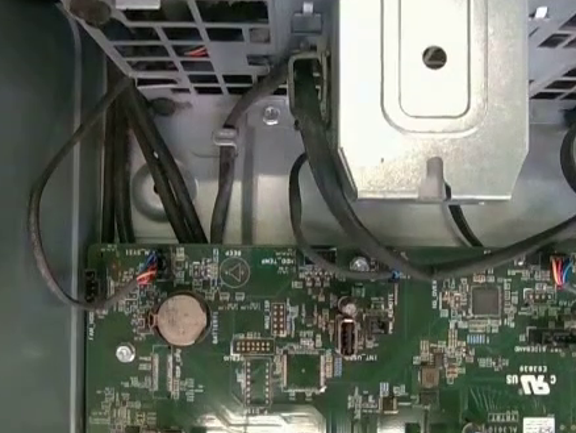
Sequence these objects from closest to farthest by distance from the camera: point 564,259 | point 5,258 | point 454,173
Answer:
point 454,173 < point 5,258 < point 564,259

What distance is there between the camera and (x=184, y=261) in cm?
21.2

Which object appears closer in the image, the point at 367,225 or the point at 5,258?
the point at 5,258

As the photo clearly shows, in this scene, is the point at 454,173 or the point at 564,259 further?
the point at 564,259

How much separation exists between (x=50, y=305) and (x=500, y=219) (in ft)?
0.60

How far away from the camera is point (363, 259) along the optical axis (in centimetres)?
21.0

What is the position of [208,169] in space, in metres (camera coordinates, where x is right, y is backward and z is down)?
(-0.035, -0.232, -0.020)

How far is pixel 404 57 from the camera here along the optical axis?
13.4 centimetres

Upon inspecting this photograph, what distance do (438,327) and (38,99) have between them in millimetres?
171

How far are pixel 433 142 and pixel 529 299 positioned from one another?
112 millimetres

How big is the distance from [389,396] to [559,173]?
0.399 ft

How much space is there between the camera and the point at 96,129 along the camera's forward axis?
223 millimetres

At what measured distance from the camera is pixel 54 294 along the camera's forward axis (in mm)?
188

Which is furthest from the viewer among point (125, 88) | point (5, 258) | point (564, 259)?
point (125, 88)

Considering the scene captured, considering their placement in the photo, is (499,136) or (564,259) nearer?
(499,136)

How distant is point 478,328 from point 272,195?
10.2 cm

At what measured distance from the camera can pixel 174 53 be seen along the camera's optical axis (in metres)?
0.18

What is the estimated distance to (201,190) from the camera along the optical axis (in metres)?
0.23

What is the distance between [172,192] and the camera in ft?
0.73

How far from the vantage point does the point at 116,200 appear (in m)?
0.23

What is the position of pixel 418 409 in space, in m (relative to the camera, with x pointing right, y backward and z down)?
(0.053, -0.206, 0.078)

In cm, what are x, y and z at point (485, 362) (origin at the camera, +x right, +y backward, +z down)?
(8.0, -20.7, 5.9)

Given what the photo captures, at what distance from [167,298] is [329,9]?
0.12m
